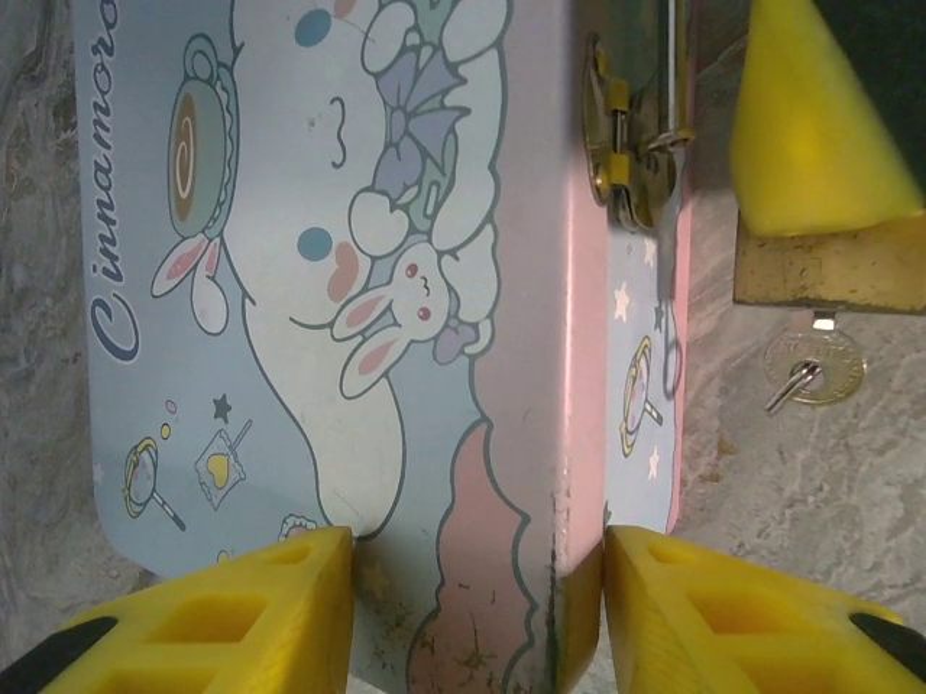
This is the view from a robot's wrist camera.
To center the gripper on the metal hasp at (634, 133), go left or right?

right

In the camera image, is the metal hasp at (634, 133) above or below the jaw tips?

above

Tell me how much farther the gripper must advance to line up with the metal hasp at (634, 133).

approximately 0.020 m

